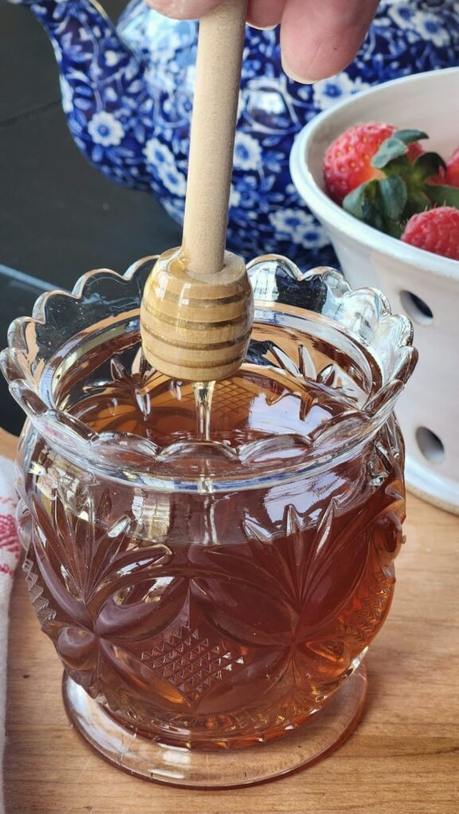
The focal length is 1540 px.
Depth-wise, which is further back, the glass jar base @ x=222, y=759 or the green strawberry leaf @ x=366, y=204? Reply in plain English.
Answer:
The more distant is the green strawberry leaf.
Depth to the red strawberry @ x=357, y=158, please. No need to be exact. Reply in plain English.
Answer:
It's roughly 48cm from the lens.
How wide should I open the fingers to get around the green strawberry leaf @ x=366, y=204? No need to be exact. Reply in plain English.
Answer:
1cm
How far do you reckon the red strawberry @ x=357, y=158 is from the glass jar base @ x=222, y=759? No need to be exact. Reply in plain English.
Answer:
Around 20cm, point to point.
